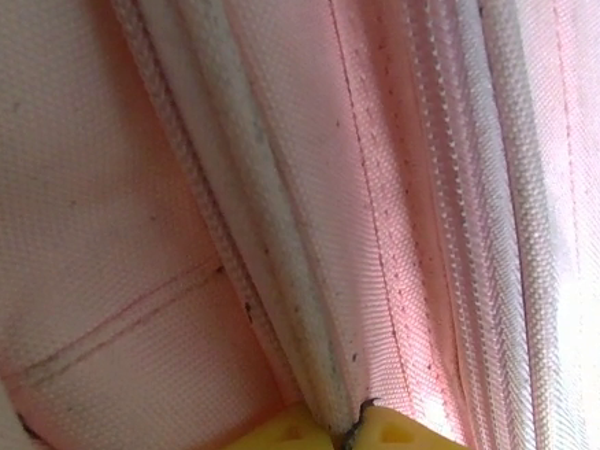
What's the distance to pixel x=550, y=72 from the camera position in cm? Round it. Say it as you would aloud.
Nine centimetres
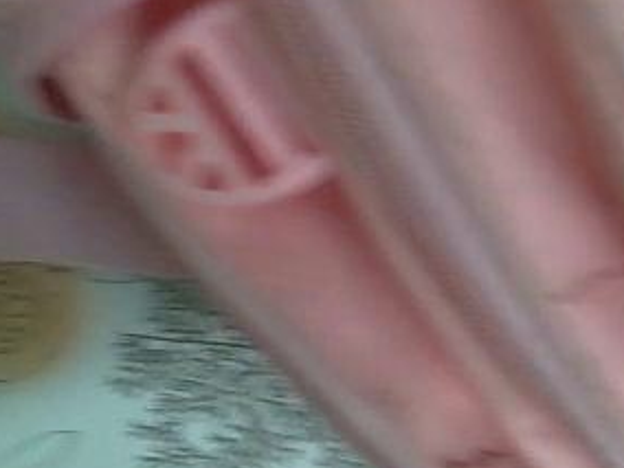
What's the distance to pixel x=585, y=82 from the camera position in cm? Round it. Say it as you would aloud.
Twelve centimetres
